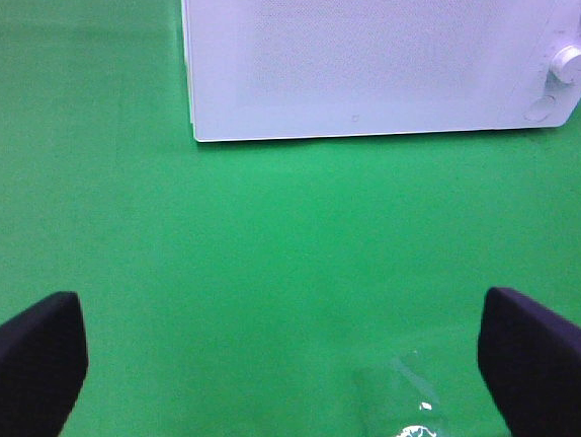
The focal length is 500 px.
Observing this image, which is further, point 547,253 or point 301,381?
point 547,253

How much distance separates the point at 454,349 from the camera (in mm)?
404

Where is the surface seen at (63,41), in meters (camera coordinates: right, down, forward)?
(-0.291, -0.227, 0.632)

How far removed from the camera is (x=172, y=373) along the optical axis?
0.374m

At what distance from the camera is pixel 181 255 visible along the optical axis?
0.440 meters

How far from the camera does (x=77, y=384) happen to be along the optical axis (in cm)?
11.7

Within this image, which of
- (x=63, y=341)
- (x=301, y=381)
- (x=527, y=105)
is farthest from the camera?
(x=527, y=105)

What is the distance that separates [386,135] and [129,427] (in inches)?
15.21

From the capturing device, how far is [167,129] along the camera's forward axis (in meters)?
0.541

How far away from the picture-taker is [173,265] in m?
0.433

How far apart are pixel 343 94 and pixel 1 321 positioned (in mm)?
357

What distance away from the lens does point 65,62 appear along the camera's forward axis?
23.74 inches

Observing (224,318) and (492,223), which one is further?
(492,223)

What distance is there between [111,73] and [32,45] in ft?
0.392

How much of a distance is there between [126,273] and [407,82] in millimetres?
320

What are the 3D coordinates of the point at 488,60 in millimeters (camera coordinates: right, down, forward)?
(194, -155, 489)

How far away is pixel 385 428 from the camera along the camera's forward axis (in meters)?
0.361

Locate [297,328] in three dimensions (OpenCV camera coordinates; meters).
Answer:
(0.005, 0.087, 0.404)

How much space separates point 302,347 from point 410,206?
18.8 centimetres

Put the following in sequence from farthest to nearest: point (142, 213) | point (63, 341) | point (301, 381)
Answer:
1. point (142, 213)
2. point (301, 381)
3. point (63, 341)

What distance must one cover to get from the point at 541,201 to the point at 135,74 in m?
0.477

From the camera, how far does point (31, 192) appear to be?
1.553ft

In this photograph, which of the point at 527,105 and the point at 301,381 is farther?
the point at 527,105
